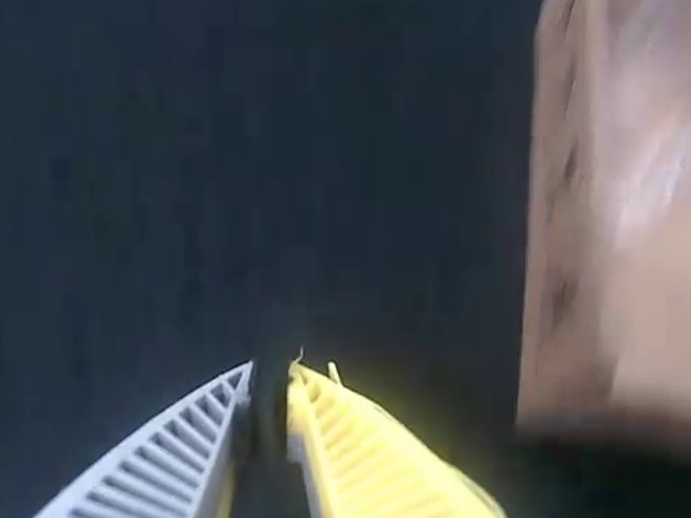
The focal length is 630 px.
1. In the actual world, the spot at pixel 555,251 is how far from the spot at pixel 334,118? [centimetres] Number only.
7.6
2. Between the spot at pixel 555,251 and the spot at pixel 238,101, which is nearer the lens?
spot at pixel 555,251
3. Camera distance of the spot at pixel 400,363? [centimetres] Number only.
16.3
